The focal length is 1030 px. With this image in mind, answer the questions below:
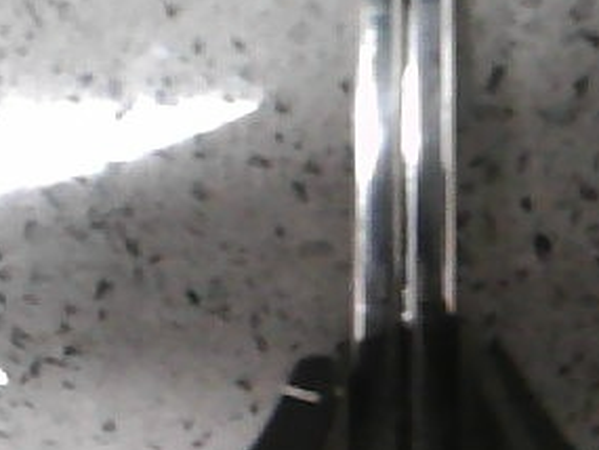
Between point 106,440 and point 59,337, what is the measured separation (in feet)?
0.05

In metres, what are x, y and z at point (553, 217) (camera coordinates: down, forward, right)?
(-0.001, 0.118, 0.029)

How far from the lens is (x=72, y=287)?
12.5 centimetres

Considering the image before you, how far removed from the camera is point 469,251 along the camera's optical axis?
120 millimetres

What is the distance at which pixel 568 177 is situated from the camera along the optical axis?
116mm

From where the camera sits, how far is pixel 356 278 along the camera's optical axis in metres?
0.12

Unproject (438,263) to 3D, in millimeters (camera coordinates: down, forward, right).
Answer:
(5, 119, 16)

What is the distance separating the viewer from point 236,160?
0.389ft

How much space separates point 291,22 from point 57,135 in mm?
30

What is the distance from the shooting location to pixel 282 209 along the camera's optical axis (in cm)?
12.0

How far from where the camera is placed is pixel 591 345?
0.403ft

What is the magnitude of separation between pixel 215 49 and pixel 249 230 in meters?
0.02

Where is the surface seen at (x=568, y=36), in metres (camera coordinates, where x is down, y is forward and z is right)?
(-0.021, 0.111, 0.030)

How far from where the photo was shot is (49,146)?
0.12m

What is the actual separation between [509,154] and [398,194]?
1.3cm

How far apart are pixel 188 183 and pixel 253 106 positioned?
0.01m

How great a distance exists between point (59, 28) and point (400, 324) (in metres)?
0.05

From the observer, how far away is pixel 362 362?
4.89 inches
